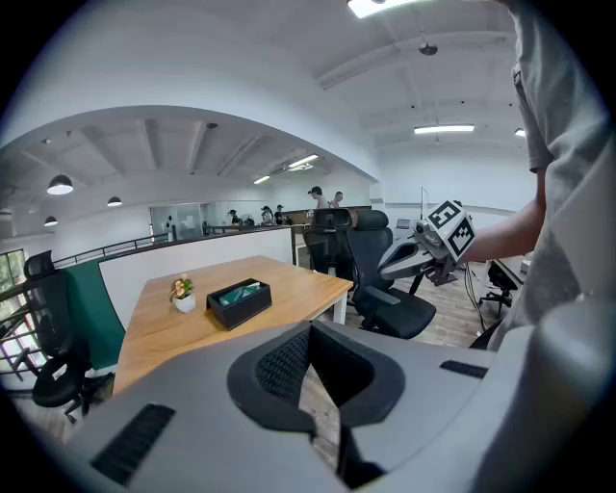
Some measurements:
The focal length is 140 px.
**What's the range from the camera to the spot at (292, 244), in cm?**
174.4 cm

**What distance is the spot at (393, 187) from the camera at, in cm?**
372.2 cm

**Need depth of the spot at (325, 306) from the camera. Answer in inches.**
23.2 in

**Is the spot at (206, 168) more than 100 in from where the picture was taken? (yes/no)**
Yes

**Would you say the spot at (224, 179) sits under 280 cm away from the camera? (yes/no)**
No

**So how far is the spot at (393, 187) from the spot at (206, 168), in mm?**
6980 mm

